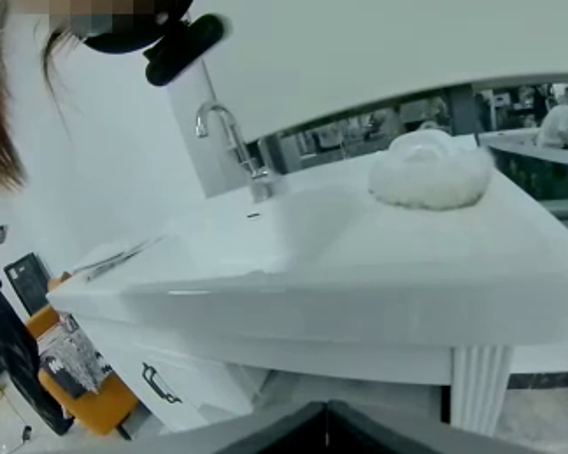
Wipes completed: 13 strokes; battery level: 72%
Prompt: Is distance camera to the spot at 202,135 smaller than 43 cm? Return a boolean.
Response: false

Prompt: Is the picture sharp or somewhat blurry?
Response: Somewhat blurry

Prompt: Which is further off, the spot at 433,279 or the spot at 535,67?
Response: spot at 535,67

Prompt: i need the depth for the spot at 132,183
Answer in centimeters. Digits only.
Response: 103.1

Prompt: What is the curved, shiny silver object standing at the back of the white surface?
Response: A faucet

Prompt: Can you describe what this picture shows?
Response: A wide-angle, tilted view of a white sink unit with a chrome faucet and a fluffy white item on its right side, with an orange chair in the background at lower left and part of a person at the top left.

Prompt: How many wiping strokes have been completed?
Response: 13 strokes

Prompt: which is nearer, the spot at 223,186 or the white sink at 346,256
Response: white sink at 346,256

